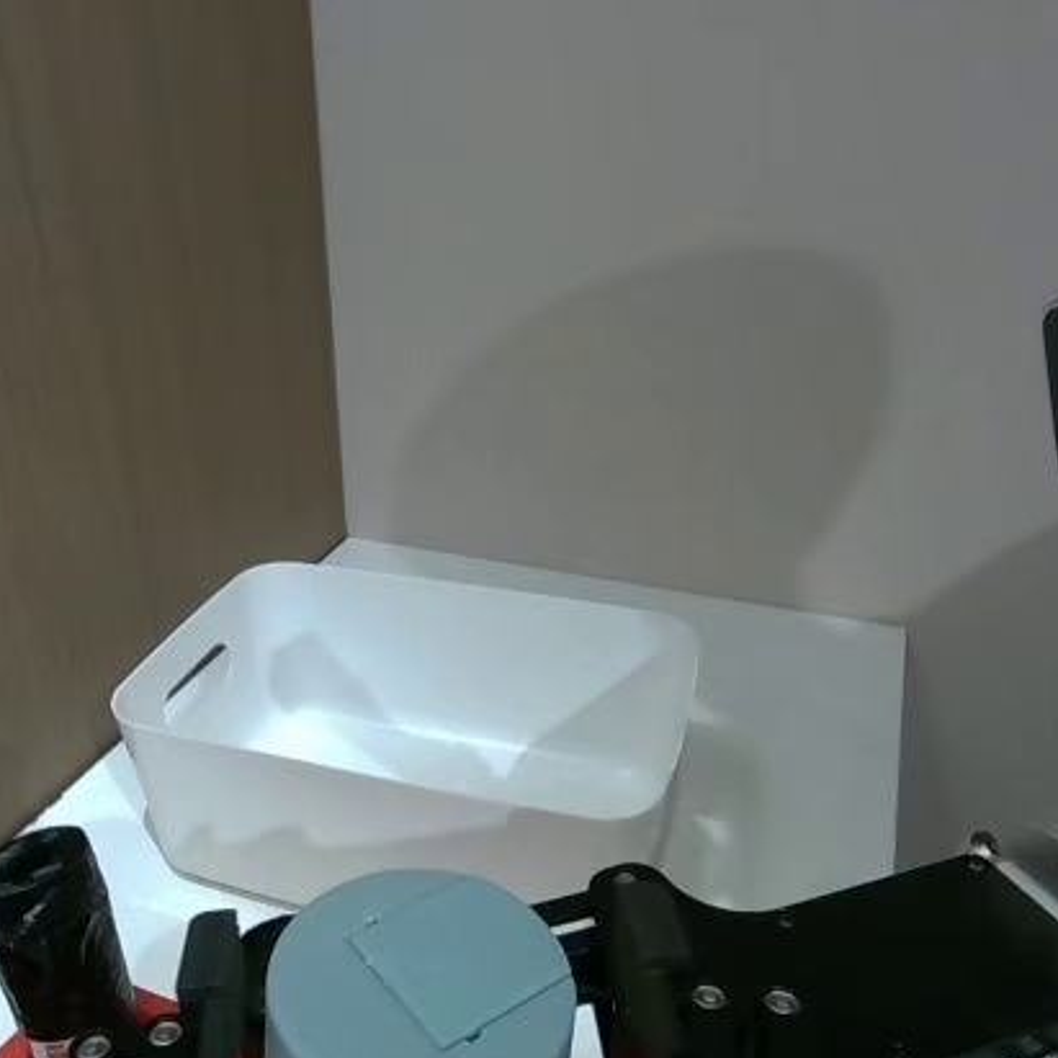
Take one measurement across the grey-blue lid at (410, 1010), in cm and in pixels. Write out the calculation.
Physical span ≈ 4.9 cm
Endpoints: (269, 1028), (573, 990)
Span in the image = sqrt((573 - 269)^2 + (1028 - 990)^2) = 306 px
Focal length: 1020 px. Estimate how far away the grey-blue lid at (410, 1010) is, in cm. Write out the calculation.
Depth = focal length * physical span / span in the image = 1020 * 4.9 / 306 = 16.3 cm
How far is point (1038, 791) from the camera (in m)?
0.785
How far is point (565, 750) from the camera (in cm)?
66.1
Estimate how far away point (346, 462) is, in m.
0.934
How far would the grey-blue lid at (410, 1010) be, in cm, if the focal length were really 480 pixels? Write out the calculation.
Depth = focal length * physical span / span in the image = 480 * 4.9 / 306 = 7.7 cm
